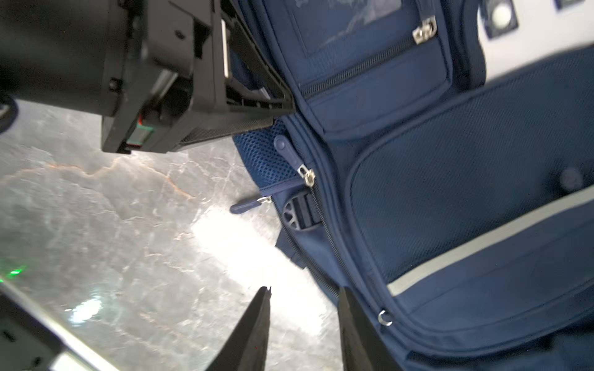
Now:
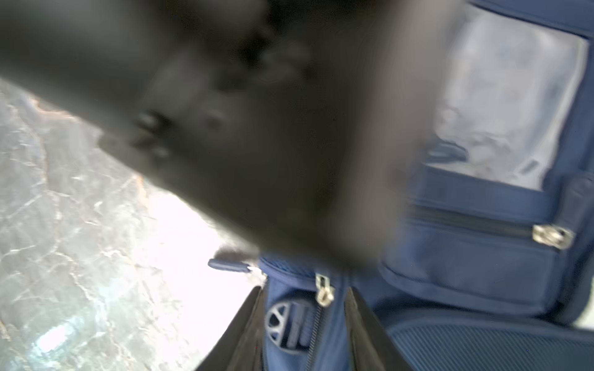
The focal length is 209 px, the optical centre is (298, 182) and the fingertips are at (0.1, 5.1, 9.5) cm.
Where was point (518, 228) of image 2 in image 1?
[403, 43]
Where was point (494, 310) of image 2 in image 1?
[418, 109]
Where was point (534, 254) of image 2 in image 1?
[425, 51]
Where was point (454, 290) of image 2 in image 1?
[385, 115]
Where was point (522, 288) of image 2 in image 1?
[429, 79]
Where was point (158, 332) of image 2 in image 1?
[232, 269]
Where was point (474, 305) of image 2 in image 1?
[402, 115]
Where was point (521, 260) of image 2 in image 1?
[418, 62]
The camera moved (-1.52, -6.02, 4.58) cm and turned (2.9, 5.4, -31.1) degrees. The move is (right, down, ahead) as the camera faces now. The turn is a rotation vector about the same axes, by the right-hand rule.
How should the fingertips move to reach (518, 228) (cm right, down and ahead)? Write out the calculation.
Same point in image 1: (403, 43)
Lens distortion: small, but non-square pixels can throw off triangulation
Estimated depth ~ 13.0 cm
Right of the camera ~ 13.7 cm
Down from the camera ~ 2.7 cm
From the fingertips = (right, down, depth) - fingertips = (13.7, 2.7, 13.0) - (0.1, 5.1, 9.5) = (13.6, -2.4, 3.5) cm
Would closing now pinch that exact spot? no
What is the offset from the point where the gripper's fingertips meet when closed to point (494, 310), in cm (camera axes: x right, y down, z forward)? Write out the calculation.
Same point in image 1: (418, 109)
Lens distortion: small, but non-square pixels can throw off triangulation
Estimated depth ~ 12.6 cm
Right of the camera ~ 11.9 cm
Down from the camera ~ 7.3 cm
From the fingertips = (right, down, depth) - fingertips = (11.9, 7.3, 12.6) - (0.1, 5.1, 9.5) = (11.8, 2.2, 3.1) cm
Would closing now pinch that exact spot? no
